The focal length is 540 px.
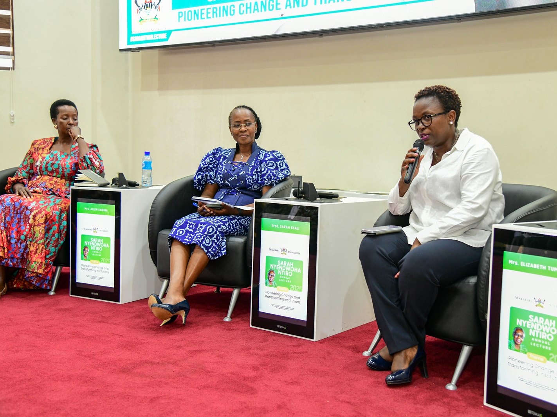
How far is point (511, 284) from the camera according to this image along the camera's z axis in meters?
1.84

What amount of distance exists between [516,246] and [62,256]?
110 inches

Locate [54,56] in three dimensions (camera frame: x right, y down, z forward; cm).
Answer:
(-194, -132, 475)

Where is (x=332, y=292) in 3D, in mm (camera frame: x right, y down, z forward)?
(273, 422, 2723)

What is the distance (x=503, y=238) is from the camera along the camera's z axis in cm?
186

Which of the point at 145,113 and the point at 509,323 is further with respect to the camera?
the point at 145,113

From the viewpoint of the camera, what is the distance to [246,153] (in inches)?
134

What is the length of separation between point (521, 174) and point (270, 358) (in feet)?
5.77

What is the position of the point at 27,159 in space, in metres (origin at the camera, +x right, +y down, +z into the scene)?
(-1.73, -0.34, 3.77)

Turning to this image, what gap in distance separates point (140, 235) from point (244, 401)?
1.74 m

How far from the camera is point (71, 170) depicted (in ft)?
12.2

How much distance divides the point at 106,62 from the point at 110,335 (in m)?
2.93

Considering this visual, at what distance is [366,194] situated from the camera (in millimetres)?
3291

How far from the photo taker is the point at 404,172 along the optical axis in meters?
2.40

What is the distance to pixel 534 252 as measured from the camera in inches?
69.8

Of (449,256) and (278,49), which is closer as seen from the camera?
(449,256)

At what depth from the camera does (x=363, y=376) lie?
2.19 metres

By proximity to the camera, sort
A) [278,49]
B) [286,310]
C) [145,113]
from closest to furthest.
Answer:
1. [286,310]
2. [278,49]
3. [145,113]

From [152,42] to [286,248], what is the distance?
2.52 m

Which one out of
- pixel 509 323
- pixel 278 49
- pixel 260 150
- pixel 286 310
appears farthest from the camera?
pixel 278 49

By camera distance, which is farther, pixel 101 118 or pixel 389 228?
pixel 101 118

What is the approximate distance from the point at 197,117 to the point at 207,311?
185cm

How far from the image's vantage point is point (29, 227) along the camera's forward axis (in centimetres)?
340
